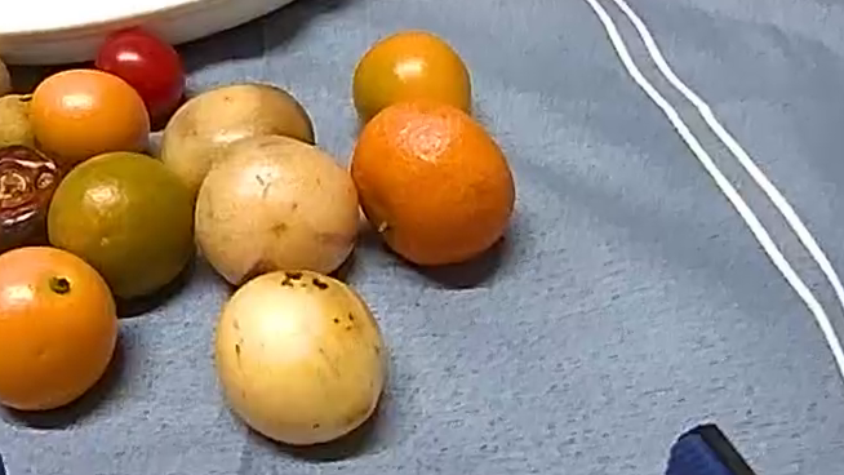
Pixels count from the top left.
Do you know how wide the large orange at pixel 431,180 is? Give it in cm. 3.7
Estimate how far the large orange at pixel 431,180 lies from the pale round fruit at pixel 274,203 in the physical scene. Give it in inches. 1.5
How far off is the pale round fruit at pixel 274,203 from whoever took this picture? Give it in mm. 189
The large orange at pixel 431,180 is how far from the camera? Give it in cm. 19.1
